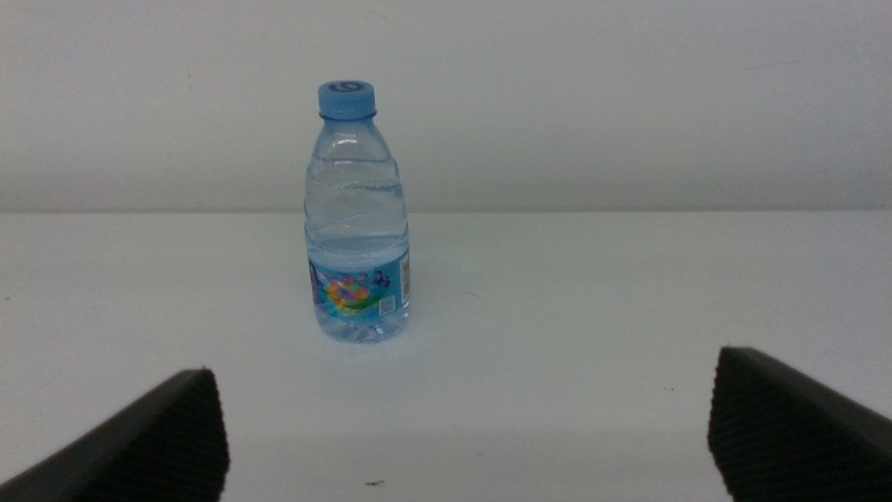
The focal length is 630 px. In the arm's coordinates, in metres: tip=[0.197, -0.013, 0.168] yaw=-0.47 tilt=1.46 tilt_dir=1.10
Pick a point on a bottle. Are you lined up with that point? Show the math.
Bottle: pixel (354, 204)
Going straight down, the gripper lands: below the image
Offset right in the image ≈ -0.057 m
Offset up in the image ≈ 0.244 m
Image right, in the arm's axes = (cos(yaw), sin(yaw)) = (cos(-0.47), sin(-0.47)) = (0.892, -0.453)
Image up, in the arm's axes = (-sin(yaw), cos(yaw)) = (0.453, 0.892)
Move = offset right × image right + offset up × image up = -0.057 × (0.892, -0.453) + 0.244 × (0.453, 0.892) = (0.060, 0.243) m
New position = tip + move = (0.197, -0.013) + (0.060, 0.243) = (0.257, 0.230) m
Length of the move = √(0.060² + 0.243²) = 0.250 m
Lined up (within 0.02 m)? 0.250 ≥ 0.02, so no
